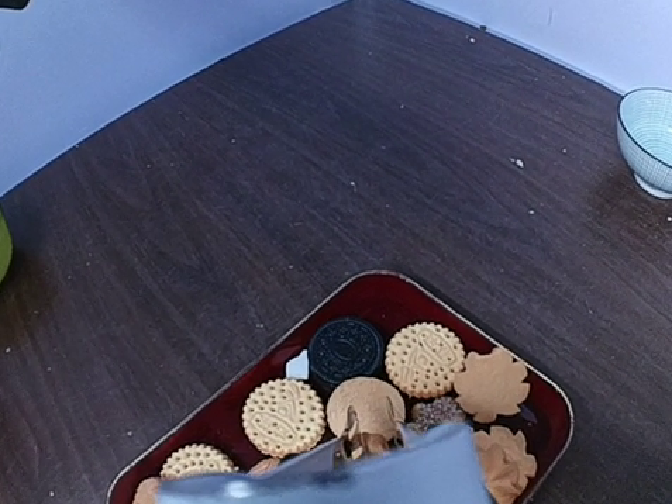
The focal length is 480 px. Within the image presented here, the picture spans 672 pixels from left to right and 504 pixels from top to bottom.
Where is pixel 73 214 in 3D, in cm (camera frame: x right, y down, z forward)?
(-24.7, -3.1, 40.4)

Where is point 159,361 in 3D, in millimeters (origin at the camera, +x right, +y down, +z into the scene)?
(-120, 75, 306)

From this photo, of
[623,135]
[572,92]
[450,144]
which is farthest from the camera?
[572,92]

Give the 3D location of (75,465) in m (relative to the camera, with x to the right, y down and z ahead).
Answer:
(-0.173, 0.142, 0.264)

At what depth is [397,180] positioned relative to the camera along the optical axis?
380 millimetres

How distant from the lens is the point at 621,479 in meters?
0.22

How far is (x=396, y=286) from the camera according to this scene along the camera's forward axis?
30.3cm

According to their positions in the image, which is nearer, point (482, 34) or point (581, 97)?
point (581, 97)

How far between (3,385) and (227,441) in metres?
0.20

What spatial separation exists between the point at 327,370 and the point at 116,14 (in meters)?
0.46

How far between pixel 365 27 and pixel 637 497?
55.8 cm

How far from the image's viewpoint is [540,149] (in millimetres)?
385

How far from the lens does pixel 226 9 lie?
55.4cm

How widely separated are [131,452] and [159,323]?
0.10 meters

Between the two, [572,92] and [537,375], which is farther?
[572,92]

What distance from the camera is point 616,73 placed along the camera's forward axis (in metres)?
0.44

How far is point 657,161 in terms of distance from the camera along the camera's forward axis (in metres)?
0.28

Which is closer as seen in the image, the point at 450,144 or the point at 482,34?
the point at 450,144

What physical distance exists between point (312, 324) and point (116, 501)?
16.4 cm

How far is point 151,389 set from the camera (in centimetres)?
29.4

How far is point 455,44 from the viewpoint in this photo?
50.3cm

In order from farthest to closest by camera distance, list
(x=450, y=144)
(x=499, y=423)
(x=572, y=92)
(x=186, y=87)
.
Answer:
(x=186, y=87)
(x=572, y=92)
(x=450, y=144)
(x=499, y=423)

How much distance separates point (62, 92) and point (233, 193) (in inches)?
11.23
